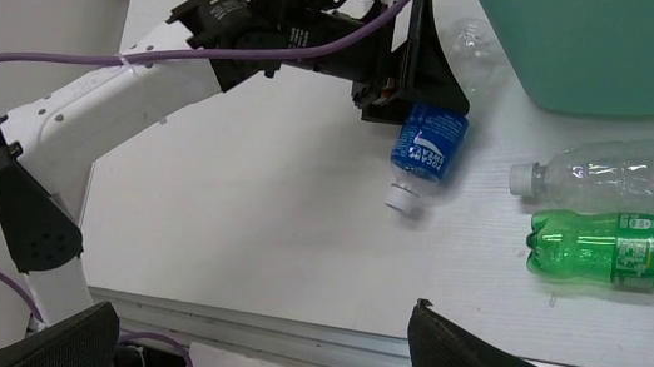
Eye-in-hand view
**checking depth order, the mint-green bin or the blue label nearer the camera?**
the mint-green bin

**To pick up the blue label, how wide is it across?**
~6 cm

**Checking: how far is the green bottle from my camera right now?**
~39 cm

